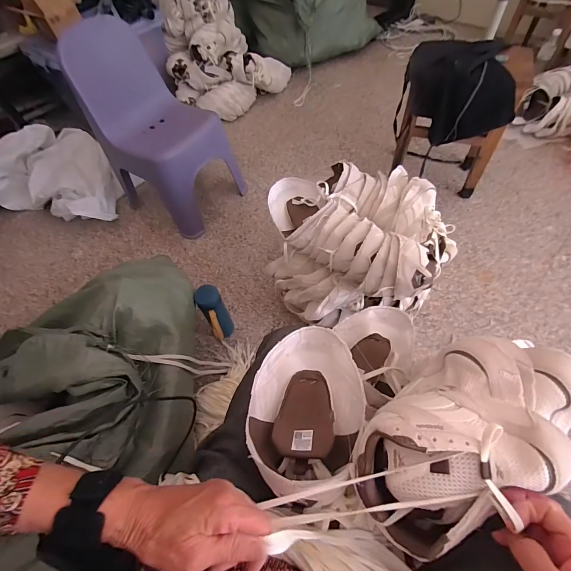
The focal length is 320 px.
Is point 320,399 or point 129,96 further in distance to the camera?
point 129,96

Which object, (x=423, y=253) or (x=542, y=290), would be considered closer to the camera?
(x=423, y=253)

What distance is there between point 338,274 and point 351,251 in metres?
0.094

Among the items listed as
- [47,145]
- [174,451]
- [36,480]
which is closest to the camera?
[36,480]

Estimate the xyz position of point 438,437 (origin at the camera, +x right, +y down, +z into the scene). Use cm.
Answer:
(14.9, 14.9, 30.9)

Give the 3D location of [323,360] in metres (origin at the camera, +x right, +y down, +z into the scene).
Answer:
(0.055, 0.107, 0.449)

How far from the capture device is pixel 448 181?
4.135 feet

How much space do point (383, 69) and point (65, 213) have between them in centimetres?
172.1

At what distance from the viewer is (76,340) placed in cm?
57.6

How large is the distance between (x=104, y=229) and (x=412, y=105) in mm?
1158

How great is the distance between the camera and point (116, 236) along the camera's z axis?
3.825ft

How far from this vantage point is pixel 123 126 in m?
1.014

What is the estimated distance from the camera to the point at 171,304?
707mm

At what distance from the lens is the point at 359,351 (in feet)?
1.874

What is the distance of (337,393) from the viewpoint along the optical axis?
42.4 cm

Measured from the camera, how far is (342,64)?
1.802 meters

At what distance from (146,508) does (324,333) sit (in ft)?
0.966

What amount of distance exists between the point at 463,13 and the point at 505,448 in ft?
8.487

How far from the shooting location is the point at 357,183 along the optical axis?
2.620 ft

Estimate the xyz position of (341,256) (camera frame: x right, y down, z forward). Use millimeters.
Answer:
(124, -65, 699)

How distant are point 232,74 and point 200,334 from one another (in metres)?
1.263

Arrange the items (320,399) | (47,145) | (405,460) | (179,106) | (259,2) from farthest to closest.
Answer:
(259,2), (47,145), (179,106), (320,399), (405,460)

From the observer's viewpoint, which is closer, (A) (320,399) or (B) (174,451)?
(A) (320,399)
